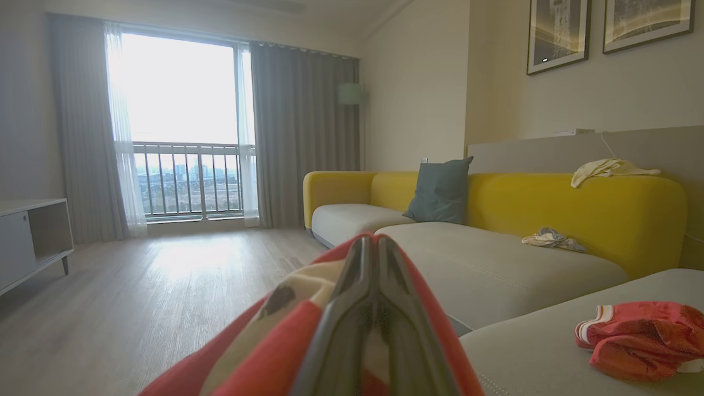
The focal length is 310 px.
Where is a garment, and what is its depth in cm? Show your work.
Position in the image: (648, 338)
Endpoints: (647, 301), (647, 380)
Span in the image = 380 - 301 = 79 px
Actual span ~ 11.9 cm
Distance = focal length * actual span / span in the image = 310 * 11.9 / 79 = 46.7 cm
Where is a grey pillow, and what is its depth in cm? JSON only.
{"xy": [437, 204], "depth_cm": 192.0}
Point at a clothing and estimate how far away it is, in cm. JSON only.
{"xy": [547, 238], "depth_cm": 124.8}
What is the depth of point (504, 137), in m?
2.331
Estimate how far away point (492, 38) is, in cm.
235.1
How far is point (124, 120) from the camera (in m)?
2.802
